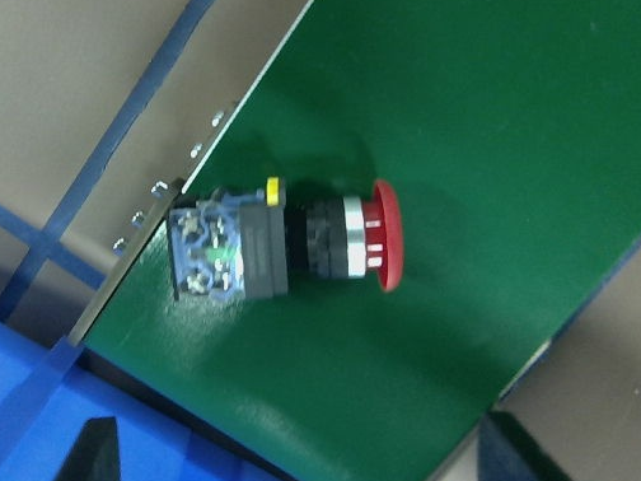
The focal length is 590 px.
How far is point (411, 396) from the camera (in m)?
0.233
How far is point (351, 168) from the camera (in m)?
0.217
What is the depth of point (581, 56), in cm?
20.5
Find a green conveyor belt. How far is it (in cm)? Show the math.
Location: (466, 65)
Opposite edges: (273, 64), (596, 284)
Size in pixels = √((596 − 273)² + (284 − 64)²) = 391 px
True size ≈ 14.5 cm
Distance = focal length × true size ÷ size in pixels = 590 × 14.5 ÷ 391 = 21.9 cm
